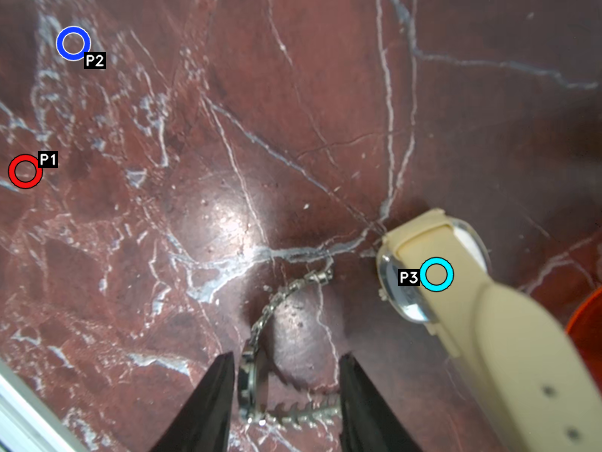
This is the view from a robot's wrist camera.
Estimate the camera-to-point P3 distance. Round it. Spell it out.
seven centimetres
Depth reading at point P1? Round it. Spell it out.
nine centimetres
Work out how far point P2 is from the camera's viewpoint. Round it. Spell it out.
eight centimetres
